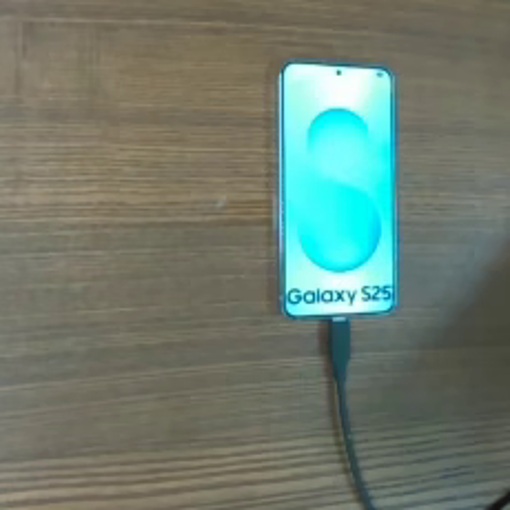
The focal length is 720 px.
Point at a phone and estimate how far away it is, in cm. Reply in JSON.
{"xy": [335, 96], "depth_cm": 41.9}
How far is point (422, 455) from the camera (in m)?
0.441
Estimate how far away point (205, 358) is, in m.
0.395
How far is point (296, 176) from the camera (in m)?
0.410
